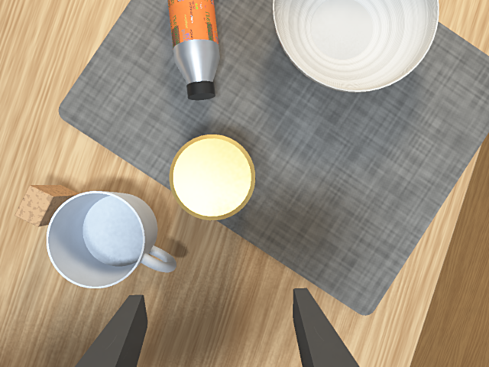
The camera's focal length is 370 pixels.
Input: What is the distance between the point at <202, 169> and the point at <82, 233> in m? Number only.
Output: 0.189
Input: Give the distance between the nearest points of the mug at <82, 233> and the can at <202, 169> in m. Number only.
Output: 0.042
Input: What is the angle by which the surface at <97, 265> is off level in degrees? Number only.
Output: 87
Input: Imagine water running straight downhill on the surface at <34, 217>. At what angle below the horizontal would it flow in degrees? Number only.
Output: 0
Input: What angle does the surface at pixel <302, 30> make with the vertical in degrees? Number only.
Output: 60
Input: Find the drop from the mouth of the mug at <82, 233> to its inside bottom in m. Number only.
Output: 0.073
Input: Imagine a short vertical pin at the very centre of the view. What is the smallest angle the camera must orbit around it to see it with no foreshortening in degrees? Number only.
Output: 88
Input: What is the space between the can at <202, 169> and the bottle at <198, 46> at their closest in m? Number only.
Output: 0.053
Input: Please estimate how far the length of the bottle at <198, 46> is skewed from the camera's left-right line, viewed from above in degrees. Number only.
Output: 83
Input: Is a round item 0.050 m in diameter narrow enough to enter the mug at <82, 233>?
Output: yes
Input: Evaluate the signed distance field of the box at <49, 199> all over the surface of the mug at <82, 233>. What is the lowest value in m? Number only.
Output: 0.012
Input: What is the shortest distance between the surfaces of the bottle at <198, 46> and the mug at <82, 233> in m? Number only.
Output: 0.121
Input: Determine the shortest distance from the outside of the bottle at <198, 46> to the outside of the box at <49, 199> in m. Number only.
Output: 0.161
